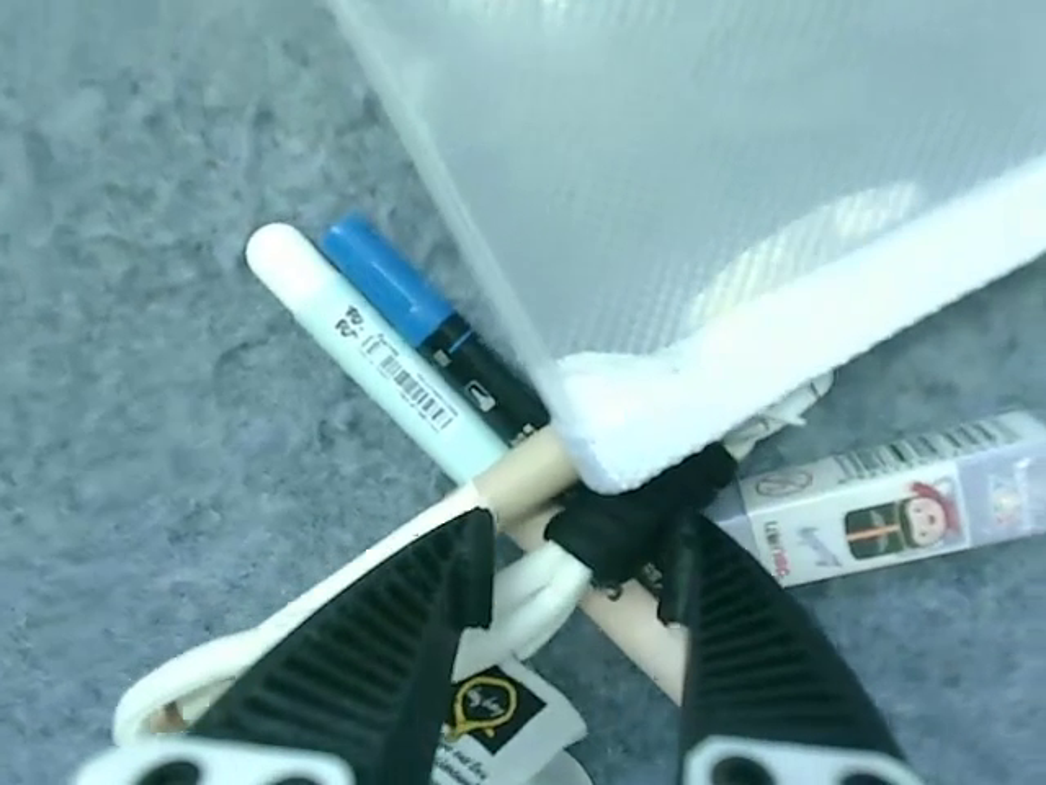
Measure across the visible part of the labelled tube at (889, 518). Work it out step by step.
Actual size ~ 2.0 cm
Endpoints: (873, 446), (899, 563)
Size in pixels = sqrt((899 - 873)**2 + (563 - 446)**2) = 120 px
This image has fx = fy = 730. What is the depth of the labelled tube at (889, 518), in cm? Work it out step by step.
Depth = focal length * actual size / size in pixels = 730 * 2.0 / 120 = 12.2 cm
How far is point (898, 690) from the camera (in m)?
0.15
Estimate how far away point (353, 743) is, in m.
0.08
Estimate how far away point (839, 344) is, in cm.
11.4
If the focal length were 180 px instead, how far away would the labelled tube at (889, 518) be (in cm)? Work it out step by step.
Depth = focal length * actual size / size in pixels = 180 * 2.0 / 120 = 3.0 cm
